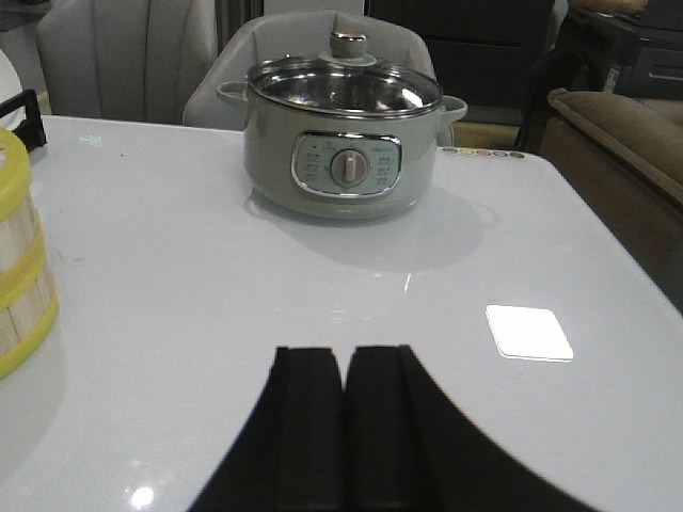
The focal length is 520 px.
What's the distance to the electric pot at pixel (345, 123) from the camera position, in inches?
Depth: 21.7 inches.
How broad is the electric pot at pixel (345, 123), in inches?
Around 10.0 inches, I'd say.
